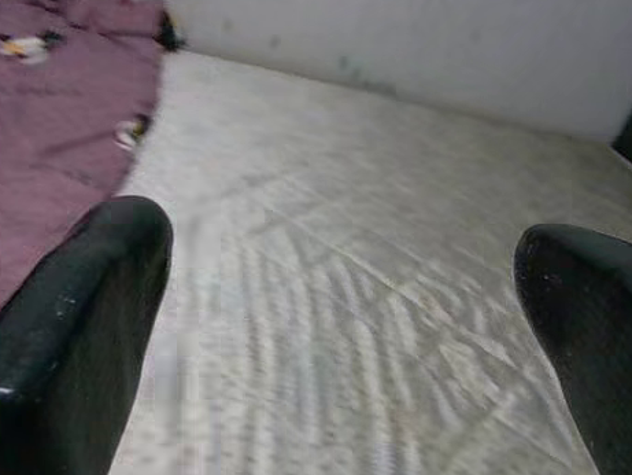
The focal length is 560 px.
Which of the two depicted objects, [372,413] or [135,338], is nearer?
[135,338]

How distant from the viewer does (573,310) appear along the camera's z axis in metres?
0.086

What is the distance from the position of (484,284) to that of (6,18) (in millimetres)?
977

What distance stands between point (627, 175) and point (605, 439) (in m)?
1.574

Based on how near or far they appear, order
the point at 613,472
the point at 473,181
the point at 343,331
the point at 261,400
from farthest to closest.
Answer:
1. the point at 473,181
2. the point at 343,331
3. the point at 261,400
4. the point at 613,472

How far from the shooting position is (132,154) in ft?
2.736

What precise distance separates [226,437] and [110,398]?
460 mm

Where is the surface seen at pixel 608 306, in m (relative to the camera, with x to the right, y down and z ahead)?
(0.040, 0.009, 0.077)

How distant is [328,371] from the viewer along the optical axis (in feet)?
1.987

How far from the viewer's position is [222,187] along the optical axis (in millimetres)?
845

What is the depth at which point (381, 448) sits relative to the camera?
0.548 metres

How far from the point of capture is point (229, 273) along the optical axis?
689 millimetres

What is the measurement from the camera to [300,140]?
1.056 meters

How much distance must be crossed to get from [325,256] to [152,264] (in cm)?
68.4

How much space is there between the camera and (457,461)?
560mm

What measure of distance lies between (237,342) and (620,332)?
21.73 inches

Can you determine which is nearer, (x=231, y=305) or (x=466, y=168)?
(x=231, y=305)

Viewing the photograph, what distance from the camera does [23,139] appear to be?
754mm

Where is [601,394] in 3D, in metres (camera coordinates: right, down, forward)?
(0.040, 0.022, 0.080)

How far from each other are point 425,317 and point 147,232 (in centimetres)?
67.0

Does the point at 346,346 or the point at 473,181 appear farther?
the point at 473,181

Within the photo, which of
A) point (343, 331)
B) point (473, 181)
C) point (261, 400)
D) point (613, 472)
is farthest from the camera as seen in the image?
point (473, 181)

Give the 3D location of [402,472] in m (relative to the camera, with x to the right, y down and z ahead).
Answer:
(0.079, 0.217, 0.532)
